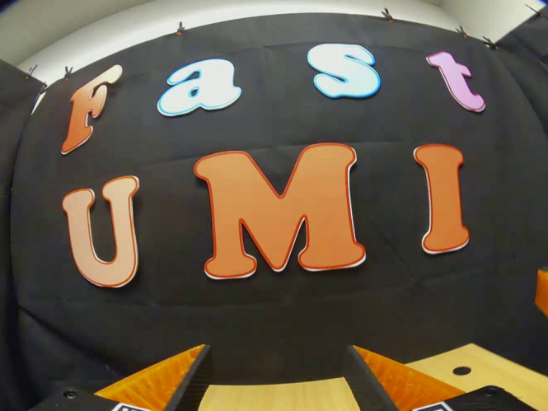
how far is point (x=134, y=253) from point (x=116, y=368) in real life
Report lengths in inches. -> Roughly 19.9 in
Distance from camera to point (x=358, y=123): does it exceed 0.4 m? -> Yes
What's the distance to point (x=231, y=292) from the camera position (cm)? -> Roughly 61.6 cm
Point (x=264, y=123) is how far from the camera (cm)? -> Roughly 63.0 cm
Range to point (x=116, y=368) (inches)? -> Roughly 24.3 in
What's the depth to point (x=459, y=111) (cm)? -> Roughly 60.2 cm
